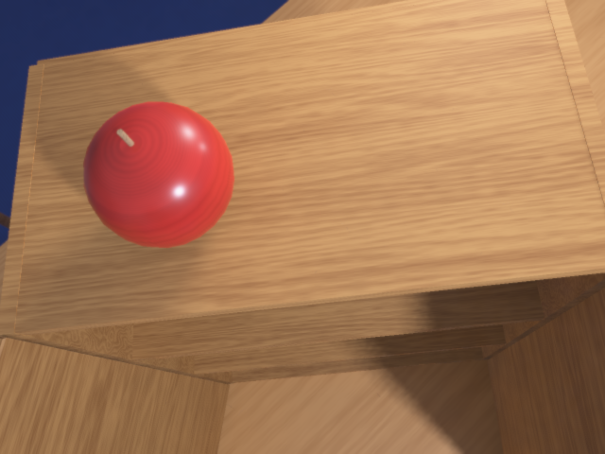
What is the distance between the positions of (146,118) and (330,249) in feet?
0.347

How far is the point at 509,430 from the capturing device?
54.8 cm

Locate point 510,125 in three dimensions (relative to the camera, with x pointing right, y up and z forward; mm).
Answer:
(107, 52, 276)

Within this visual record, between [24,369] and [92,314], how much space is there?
2.31 inches

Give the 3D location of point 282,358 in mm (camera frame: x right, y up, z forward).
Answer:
(-20, -128, 522)

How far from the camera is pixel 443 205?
267 millimetres

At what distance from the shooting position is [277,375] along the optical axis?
65.1 cm

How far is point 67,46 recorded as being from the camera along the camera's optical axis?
1.859 meters

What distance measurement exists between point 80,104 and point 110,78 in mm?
23

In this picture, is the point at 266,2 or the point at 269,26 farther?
the point at 266,2

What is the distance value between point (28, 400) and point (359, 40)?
0.275m

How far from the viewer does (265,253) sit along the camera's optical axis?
0.273 metres

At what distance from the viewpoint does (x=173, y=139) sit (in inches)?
9.15

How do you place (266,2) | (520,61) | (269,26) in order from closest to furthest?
(520,61) < (269,26) < (266,2)

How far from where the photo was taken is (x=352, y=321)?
1.278ft

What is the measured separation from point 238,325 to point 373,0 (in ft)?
2.026

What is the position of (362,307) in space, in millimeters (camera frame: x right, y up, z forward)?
(44, -59, 391)

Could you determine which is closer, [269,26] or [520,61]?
[520,61]

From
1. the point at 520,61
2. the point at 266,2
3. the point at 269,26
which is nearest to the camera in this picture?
the point at 520,61

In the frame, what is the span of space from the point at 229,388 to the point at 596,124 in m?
0.522

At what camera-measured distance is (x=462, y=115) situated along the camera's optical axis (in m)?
0.282

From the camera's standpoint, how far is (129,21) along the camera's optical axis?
6.082ft
